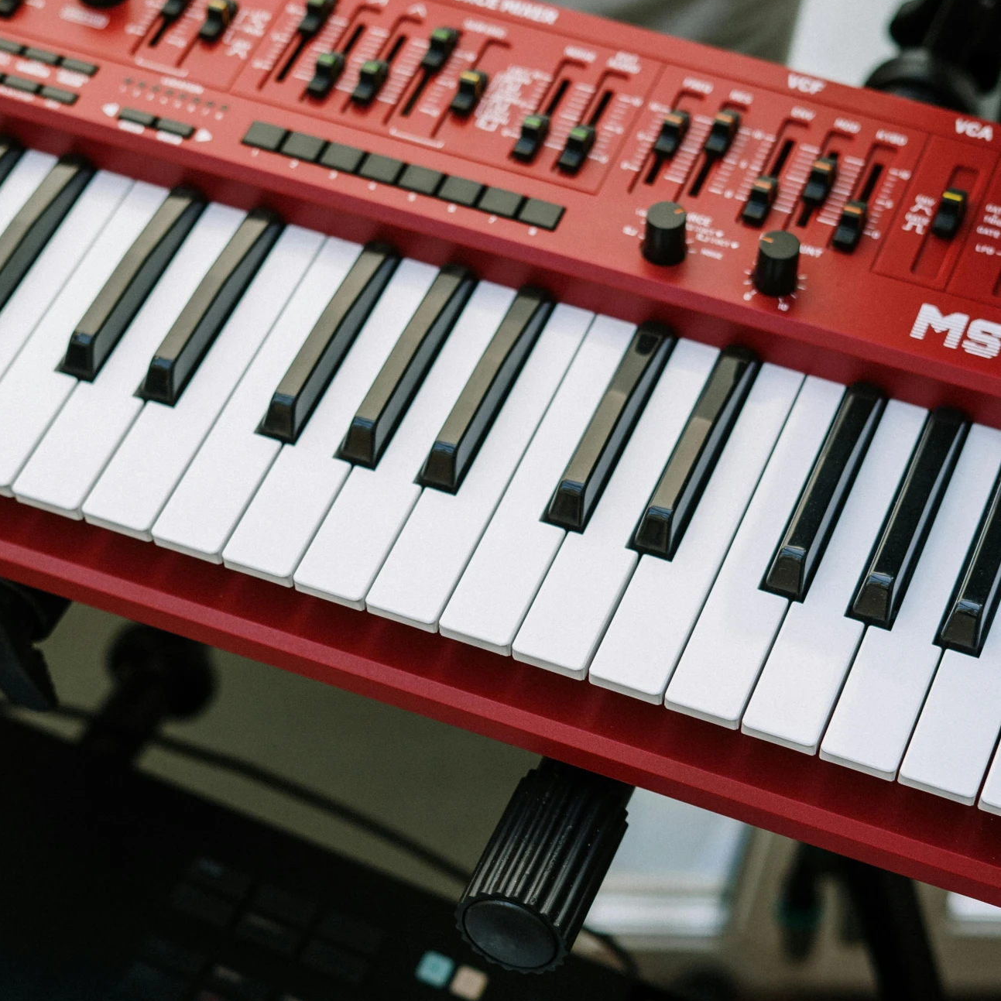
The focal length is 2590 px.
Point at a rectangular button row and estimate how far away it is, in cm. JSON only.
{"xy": [403, 173], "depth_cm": 85.3}
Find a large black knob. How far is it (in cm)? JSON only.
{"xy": [543, 866], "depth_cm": 79.9}
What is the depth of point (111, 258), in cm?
86.3
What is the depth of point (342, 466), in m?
0.82
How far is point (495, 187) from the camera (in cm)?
85.4
